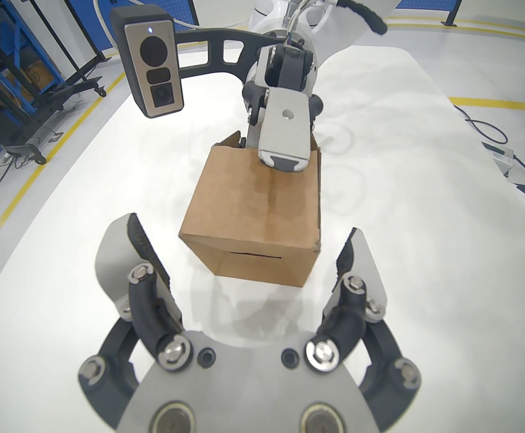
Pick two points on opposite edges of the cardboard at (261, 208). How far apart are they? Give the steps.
Real size ≈ 7.5 cm
Endpoints: (190, 203), (319, 213)
Size in pixels = √((319 - 190)² + (213 - 203)²) = 129 px
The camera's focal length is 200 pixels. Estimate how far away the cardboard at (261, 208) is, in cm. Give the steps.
Distance from the camera = focal length × real size / size in pixels = 200 × 7.5 / 129 = 11.6 cm
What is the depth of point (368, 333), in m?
0.077
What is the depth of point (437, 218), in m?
0.189
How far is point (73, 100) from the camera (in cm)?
204.2
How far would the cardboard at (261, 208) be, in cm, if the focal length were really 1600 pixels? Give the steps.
Distance from the camera = focal length × real size / size in pixels = 1600 × 7.5 / 129 = 93.0 cm
